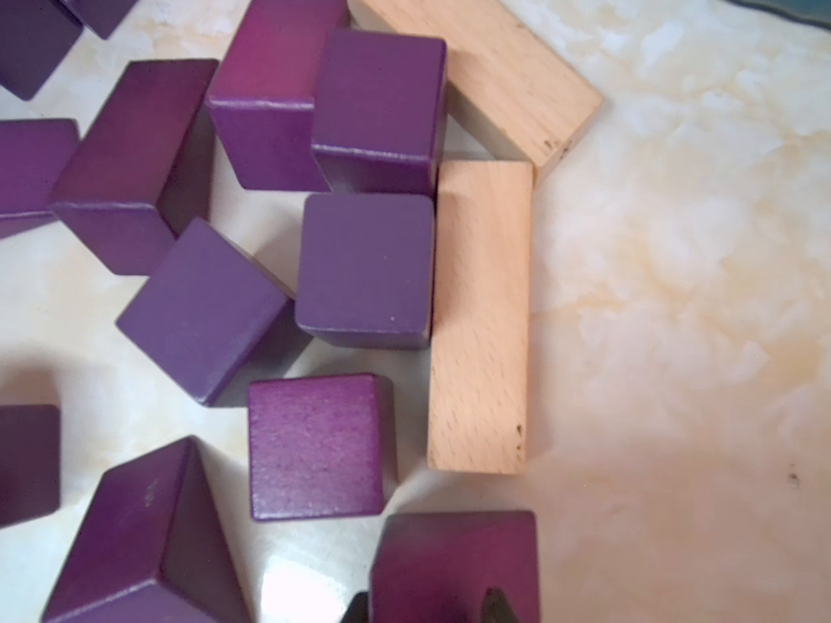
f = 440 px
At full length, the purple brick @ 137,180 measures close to 66 millimetres.
